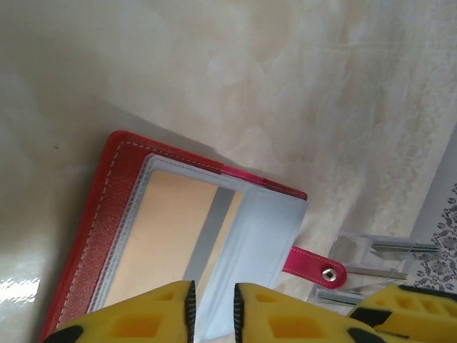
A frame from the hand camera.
Prompt: For the fingers to point straight at the beige-gold credit card, how much horizontal and vertical travel is needed (inches)? Use a full sentence.
Response: To line the gripper up with the beige-gold credit card, it should move 0.5 inches left and 0.2 inches up.

Prompt: In this picture, how far from the camera is the beige-gold credit card (inches)? Use a full sentence.
Response: The z-distance from the camera to the beige-gold credit card is 4.9 inches.

